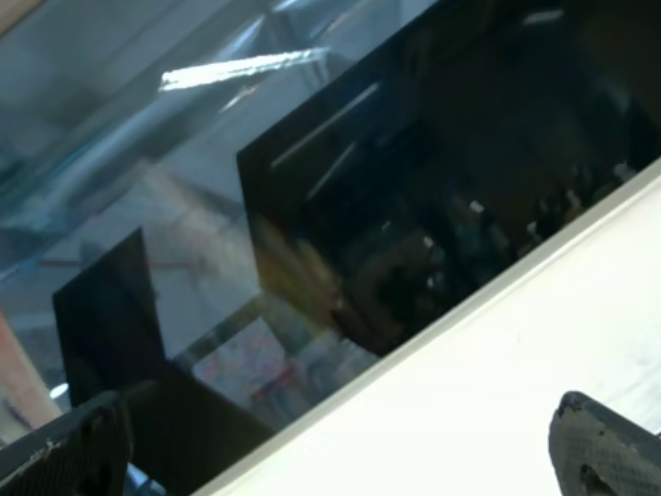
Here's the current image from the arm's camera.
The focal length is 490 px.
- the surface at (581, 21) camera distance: 0.763 m
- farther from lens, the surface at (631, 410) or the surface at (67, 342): the surface at (67, 342)
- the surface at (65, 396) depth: 0.838 m
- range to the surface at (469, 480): 0.726 m
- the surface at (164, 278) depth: 0.830 m
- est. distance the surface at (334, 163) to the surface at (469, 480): 0.528 m
